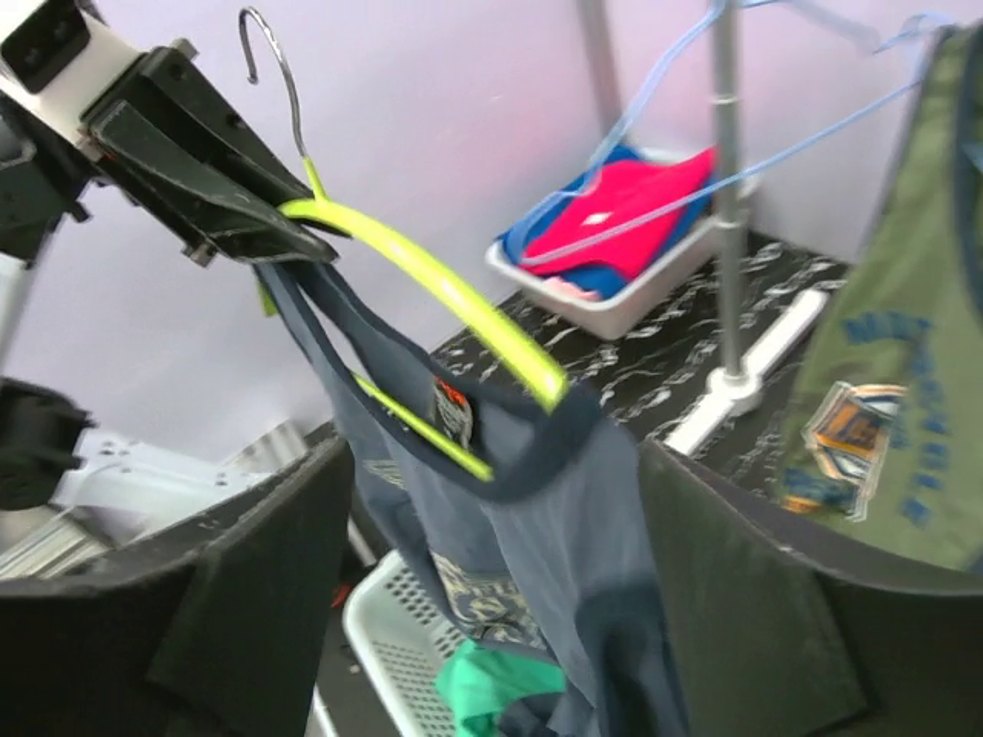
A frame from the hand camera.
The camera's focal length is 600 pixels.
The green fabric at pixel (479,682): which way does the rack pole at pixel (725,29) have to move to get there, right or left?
left

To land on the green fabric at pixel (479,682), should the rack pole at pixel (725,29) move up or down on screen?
down

